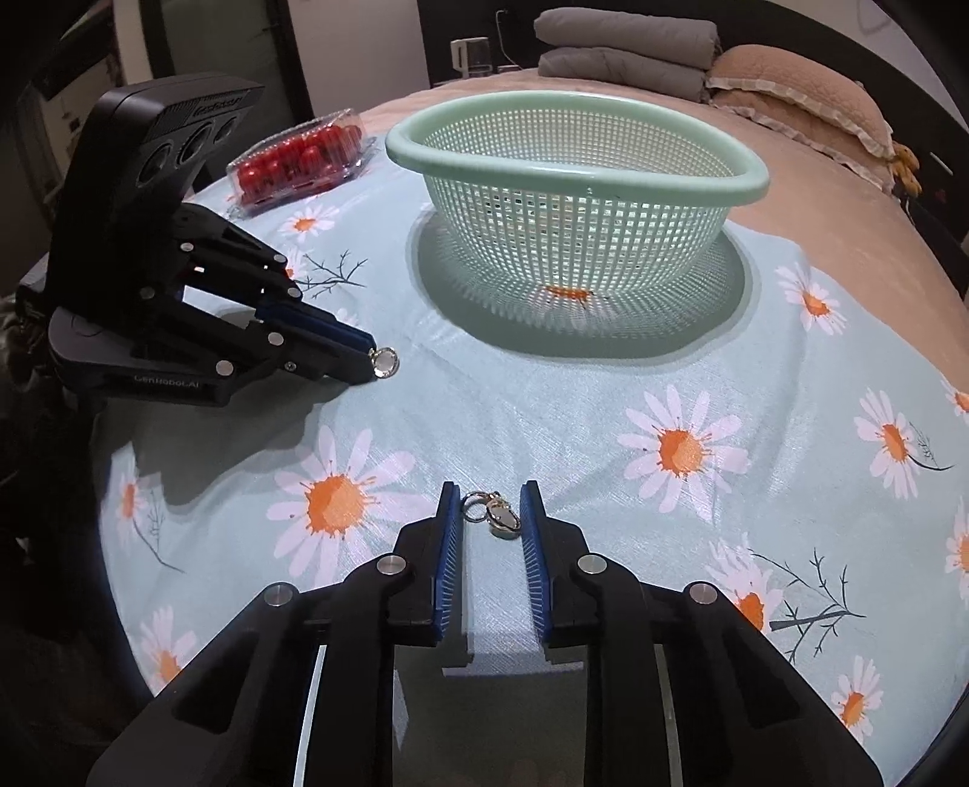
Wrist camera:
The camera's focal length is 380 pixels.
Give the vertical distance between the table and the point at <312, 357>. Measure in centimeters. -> Approx. 1.6cm
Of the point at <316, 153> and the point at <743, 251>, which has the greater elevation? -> The point at <316, 153>
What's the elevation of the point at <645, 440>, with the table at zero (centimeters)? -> Approx. 0.0cm
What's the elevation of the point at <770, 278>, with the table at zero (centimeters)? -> Approx. 1.7cm
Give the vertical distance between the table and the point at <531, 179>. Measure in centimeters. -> Approx. 7.5cm
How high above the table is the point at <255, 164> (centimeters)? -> Approx. 5.3cm
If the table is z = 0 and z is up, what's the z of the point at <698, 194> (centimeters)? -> Approx. 7.7cm
